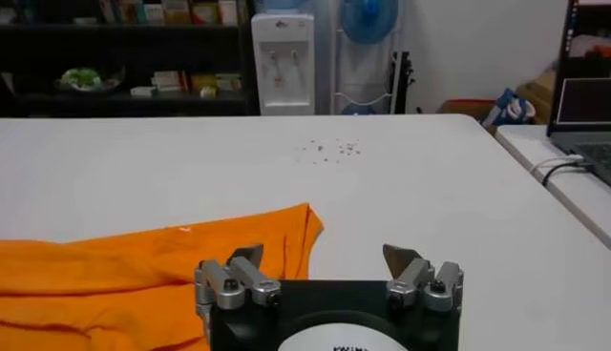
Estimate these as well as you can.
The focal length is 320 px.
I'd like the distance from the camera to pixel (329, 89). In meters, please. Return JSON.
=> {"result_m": 1.962}
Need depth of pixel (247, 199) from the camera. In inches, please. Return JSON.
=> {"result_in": 18.0}
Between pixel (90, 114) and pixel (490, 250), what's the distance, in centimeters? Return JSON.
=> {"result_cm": 240.9}
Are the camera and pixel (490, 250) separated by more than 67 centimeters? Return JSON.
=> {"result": false}
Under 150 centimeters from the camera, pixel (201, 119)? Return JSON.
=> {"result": true}
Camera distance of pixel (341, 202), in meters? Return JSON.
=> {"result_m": 0.447}
